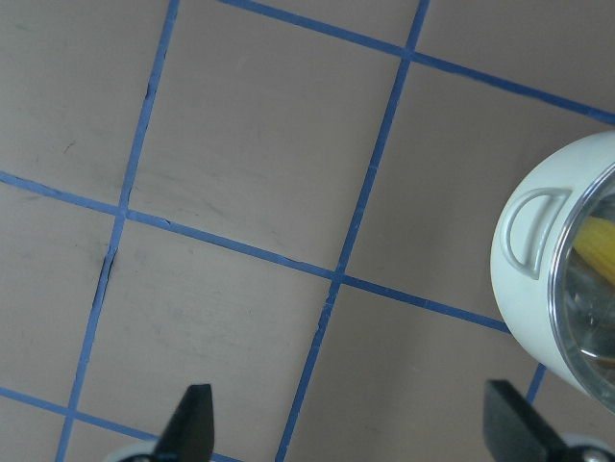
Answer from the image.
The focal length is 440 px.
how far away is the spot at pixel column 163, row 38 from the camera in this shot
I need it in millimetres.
452 millimetres

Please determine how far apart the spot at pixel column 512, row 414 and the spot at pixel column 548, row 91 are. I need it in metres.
0.417 metres

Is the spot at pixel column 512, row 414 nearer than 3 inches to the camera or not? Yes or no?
no

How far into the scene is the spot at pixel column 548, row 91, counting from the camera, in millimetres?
447 millimetres

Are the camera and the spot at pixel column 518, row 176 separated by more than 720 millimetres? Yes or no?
no

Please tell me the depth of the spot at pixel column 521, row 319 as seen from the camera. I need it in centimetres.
39.2 centimetres

